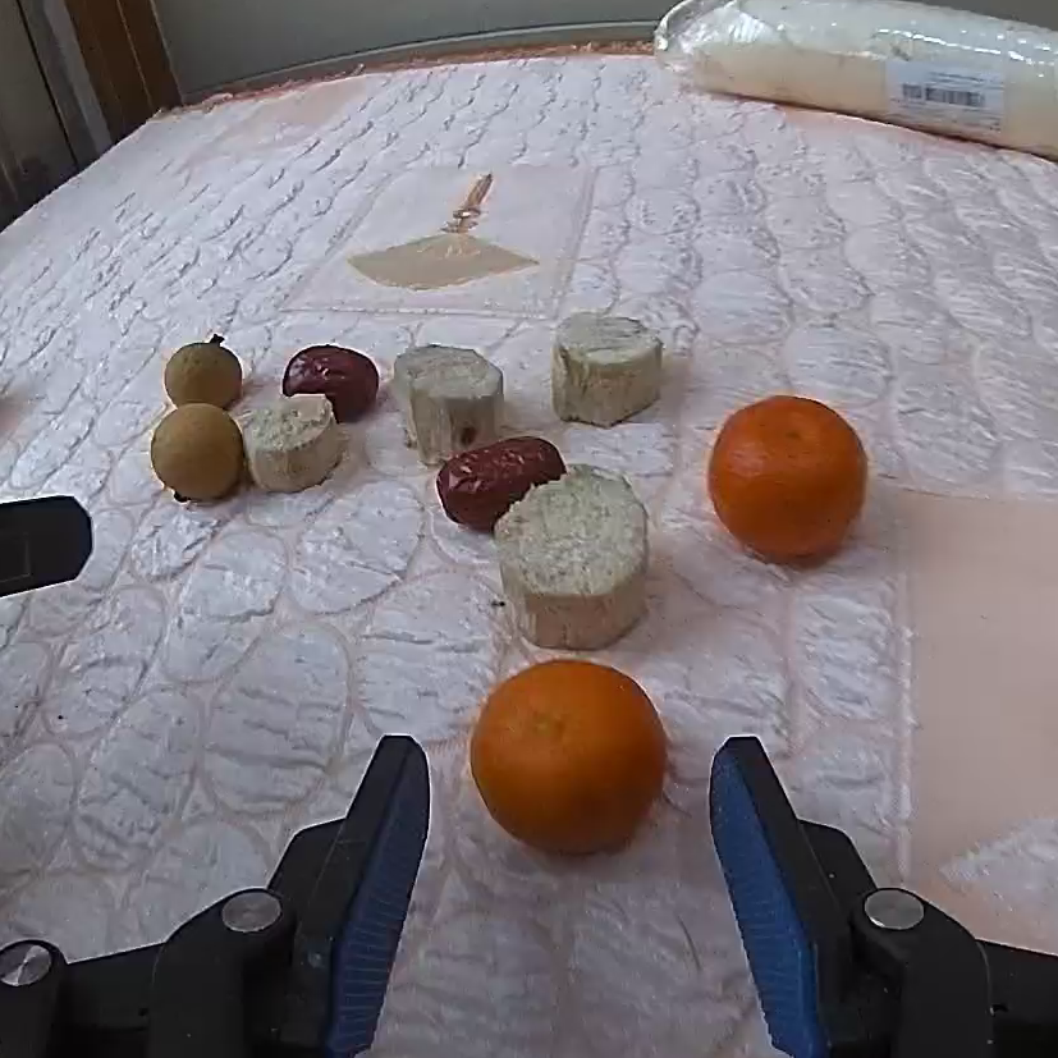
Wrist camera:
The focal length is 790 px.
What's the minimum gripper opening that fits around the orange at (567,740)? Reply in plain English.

I'd say 1.2 inches.

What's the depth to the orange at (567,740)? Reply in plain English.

It's 4.6 inches away.

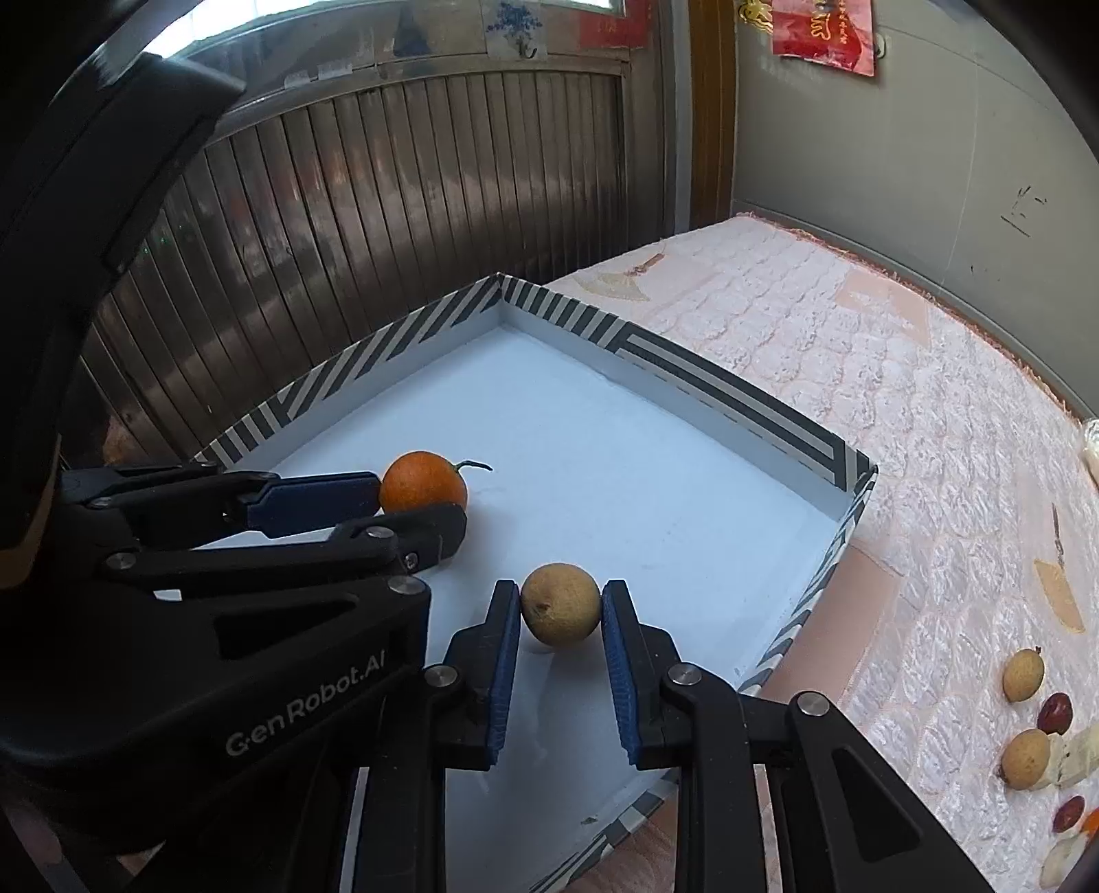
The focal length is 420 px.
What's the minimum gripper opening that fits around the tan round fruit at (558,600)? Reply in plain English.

I'd say 0.9 inches.

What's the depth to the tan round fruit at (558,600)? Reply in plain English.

It's 4.3 inches away.

